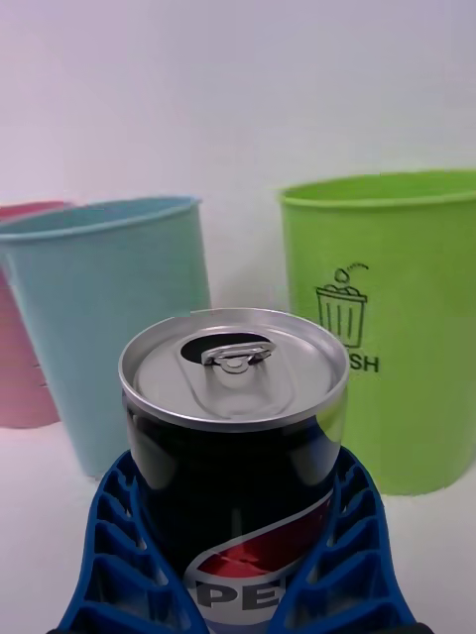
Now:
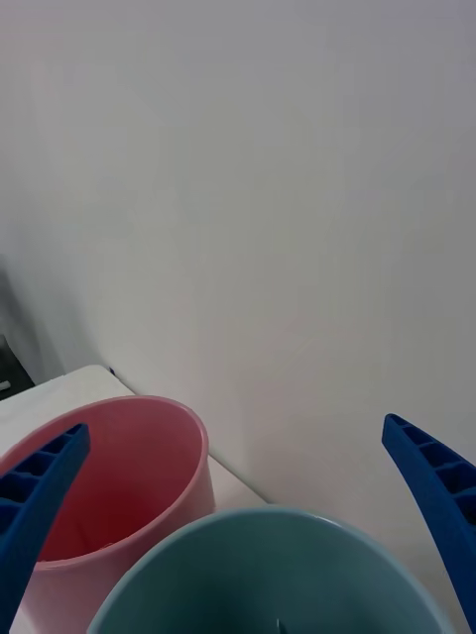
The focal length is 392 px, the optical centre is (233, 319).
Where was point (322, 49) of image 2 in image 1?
out of view
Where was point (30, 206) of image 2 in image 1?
out of view
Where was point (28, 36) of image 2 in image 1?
out of view
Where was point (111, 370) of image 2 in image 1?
out of view
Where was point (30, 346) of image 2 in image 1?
out of view
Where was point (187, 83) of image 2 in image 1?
out of view
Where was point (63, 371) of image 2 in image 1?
out of view
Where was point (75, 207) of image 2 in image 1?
out of view
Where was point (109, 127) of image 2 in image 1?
out of view
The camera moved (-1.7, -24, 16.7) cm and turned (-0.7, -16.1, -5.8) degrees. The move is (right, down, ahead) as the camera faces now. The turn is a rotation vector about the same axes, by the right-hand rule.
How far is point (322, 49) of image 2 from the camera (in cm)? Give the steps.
Same point in image 1: out of view, so can't triangulate
Depth by eye: about 23.6 cm
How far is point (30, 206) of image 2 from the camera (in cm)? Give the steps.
Same point in image 1: out of view, so can't triangulate
Depth by eye: about 85.7 cm
